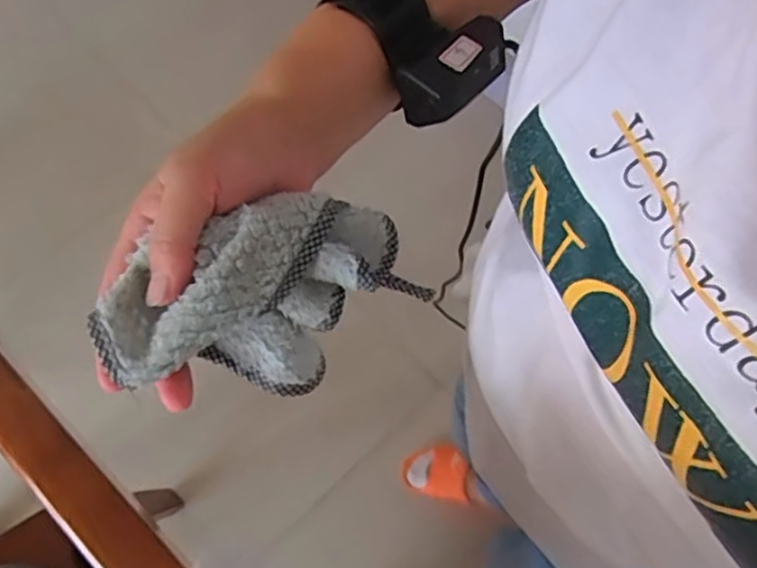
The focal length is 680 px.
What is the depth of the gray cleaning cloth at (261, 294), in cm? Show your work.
Opposite edges: (96, 354), (398, 254)
True size: about 15.1 cm
Size in the image = sqrt((398 - 96)^2 + (354 - 254)^2) = 318 px
Depth = focal length * true size / size in the image = 680 * 15.1 / 318 = 32.3 cm
